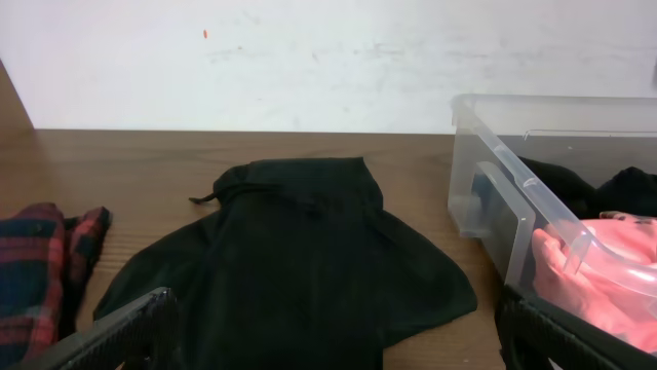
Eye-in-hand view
> Suppose the pink garment at pixel <582, 292> gets bumped rightward in the photo. Does that move it toward the centre?
No.
> If the gripper is at the image centre, which way, left or right, must it move in the image to get away from the container at pixel <589, 135>?
Left.
